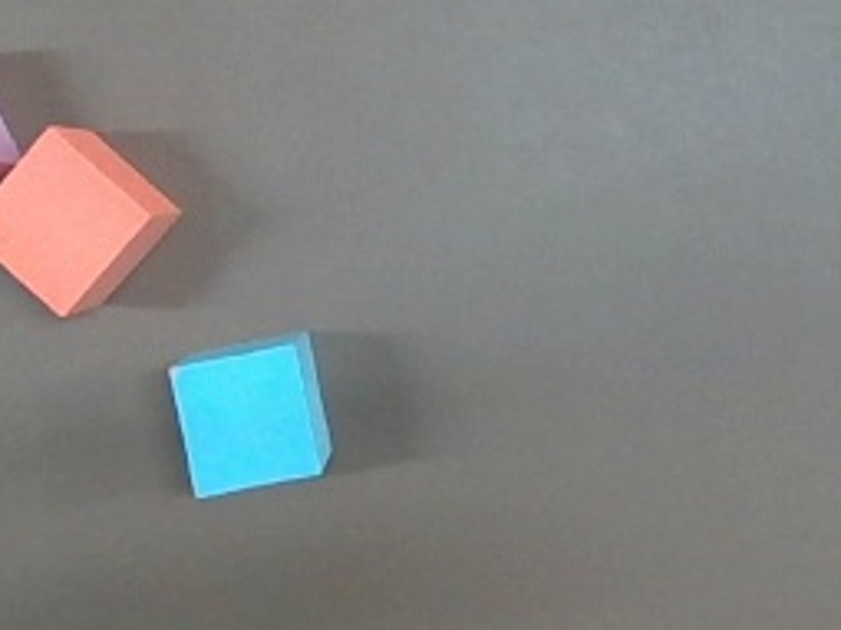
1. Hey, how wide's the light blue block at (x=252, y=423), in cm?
Around 6.3 cm across.
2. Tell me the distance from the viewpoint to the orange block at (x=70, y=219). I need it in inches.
I'd say 22.2 in.
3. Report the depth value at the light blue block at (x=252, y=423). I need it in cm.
I'd estimate 57.4 cm.
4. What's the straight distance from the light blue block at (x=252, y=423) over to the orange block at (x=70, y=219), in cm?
Around 12.1 cm, point to point.
